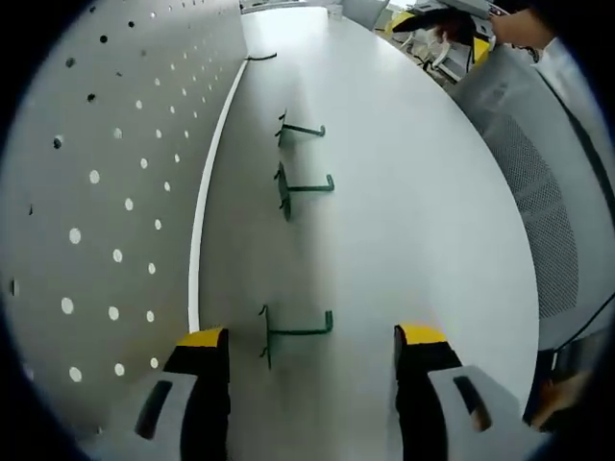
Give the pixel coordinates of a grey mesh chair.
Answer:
(538,192)

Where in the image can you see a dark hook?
(259,58)

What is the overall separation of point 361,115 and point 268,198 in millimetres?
140

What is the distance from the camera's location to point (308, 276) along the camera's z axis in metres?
0.13

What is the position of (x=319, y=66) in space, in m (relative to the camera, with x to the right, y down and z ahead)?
(0.015, -0.266, 0.240)

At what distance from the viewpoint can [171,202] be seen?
0.11 m

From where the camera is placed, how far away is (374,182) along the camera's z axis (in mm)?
158

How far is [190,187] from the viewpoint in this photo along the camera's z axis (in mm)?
132

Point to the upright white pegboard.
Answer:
(106, 192)

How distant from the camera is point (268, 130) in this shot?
0.18 m

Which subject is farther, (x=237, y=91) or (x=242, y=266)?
(x=237, y=91)

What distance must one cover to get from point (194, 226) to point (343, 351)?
0.456ft

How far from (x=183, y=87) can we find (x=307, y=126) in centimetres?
12.5

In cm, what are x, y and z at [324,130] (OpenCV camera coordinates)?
(1.4, -10.2, 17.9)

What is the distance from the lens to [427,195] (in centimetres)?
15.4

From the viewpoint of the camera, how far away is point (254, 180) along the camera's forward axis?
0.522 feet

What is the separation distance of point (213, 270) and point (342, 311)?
3.68 inches

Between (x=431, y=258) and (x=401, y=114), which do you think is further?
(x=401, y=114)

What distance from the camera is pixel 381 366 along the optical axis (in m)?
0.11

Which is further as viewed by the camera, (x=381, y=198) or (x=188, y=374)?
(x=381, y=198)
